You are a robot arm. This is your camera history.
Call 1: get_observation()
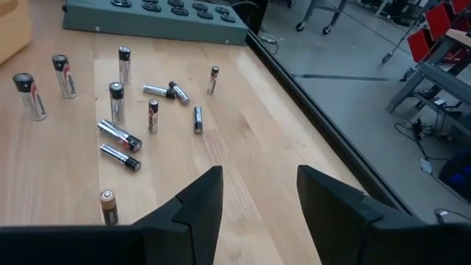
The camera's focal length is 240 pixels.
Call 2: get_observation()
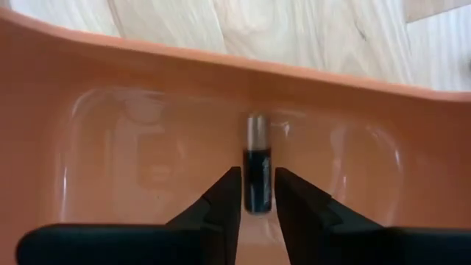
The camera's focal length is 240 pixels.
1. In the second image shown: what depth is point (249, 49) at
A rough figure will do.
12 centimeters
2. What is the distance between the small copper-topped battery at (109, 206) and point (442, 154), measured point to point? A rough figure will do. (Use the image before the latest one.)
271 centimeters
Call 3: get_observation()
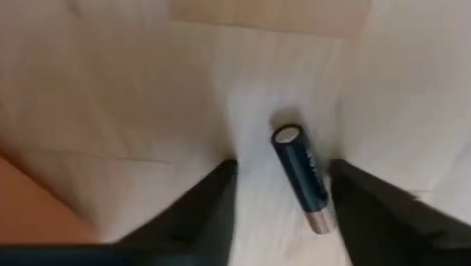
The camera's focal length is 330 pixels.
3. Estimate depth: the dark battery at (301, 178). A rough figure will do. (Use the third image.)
9 centimeters
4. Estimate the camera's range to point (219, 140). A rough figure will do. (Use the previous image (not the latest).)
12 centimeters
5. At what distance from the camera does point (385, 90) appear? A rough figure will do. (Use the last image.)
7 centimeters
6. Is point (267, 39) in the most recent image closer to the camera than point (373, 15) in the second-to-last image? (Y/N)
Y
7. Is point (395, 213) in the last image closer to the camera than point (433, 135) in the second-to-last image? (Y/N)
Y
